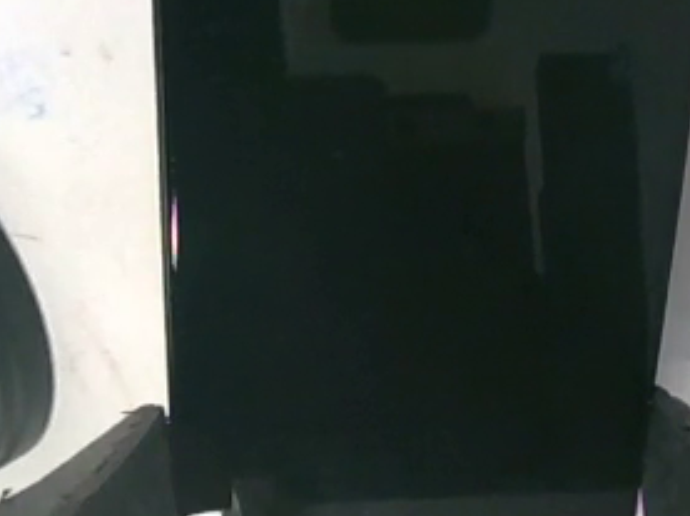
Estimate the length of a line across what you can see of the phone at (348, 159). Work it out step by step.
True span ≈ 7.0 cm
Edges: (165, 159), (683, 159)
Apparent span = 683 - 165 = 518 px
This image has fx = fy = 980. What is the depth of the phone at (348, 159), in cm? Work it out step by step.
Depth = focal length * true span / apparent span = 980 * 7.0 / 518 = 13.2 cm
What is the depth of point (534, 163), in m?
0.131
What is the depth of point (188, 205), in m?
0.133
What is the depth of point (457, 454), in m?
0.144
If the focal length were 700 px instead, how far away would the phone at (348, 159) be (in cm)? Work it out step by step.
Depth = focal length * true span / apparent span = 700 * 7.0 / 518 = 9.5 cm
